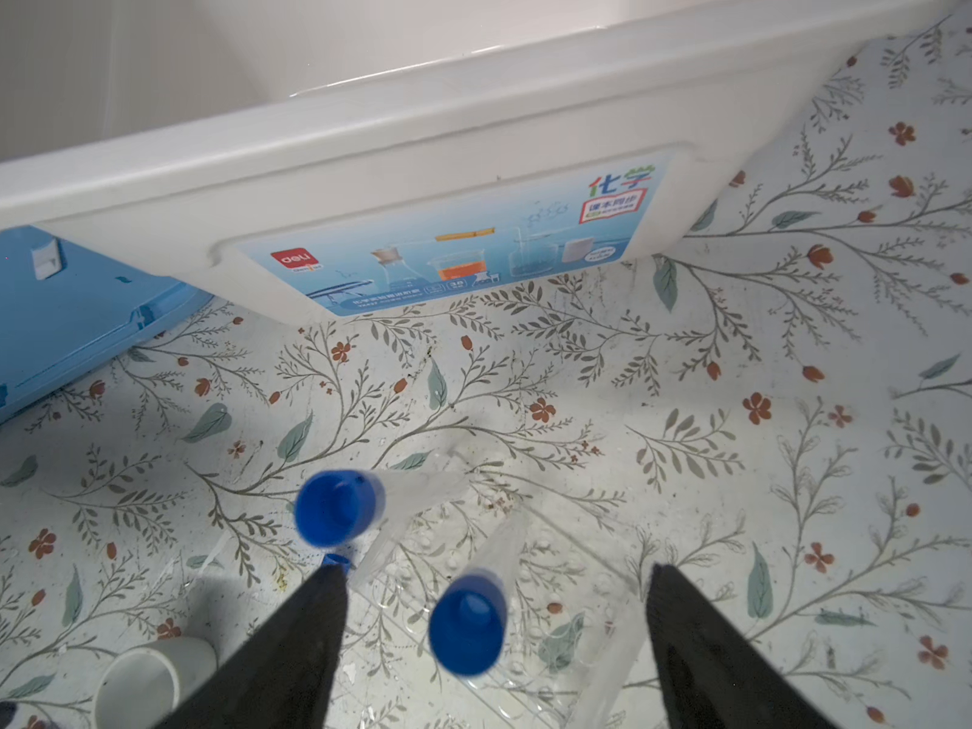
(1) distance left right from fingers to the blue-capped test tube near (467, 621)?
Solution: 5 millimetres to the left.
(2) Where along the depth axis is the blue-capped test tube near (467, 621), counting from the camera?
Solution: 82 millimetres.
